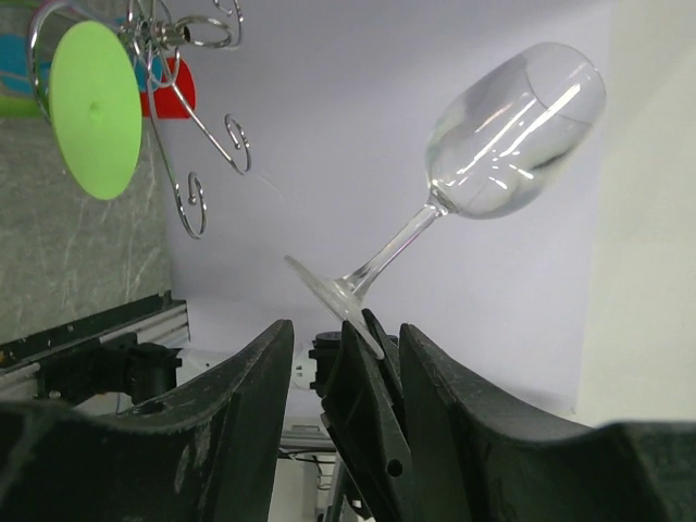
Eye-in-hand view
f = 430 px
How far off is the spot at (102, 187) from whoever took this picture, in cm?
19.2 centimeters
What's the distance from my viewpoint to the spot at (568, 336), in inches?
34.4 inches
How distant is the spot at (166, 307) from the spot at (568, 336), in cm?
82.6 centimeters
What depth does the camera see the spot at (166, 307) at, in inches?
33.7 inches
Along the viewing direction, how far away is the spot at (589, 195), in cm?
81.7 centimeters
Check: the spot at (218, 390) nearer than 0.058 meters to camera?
No
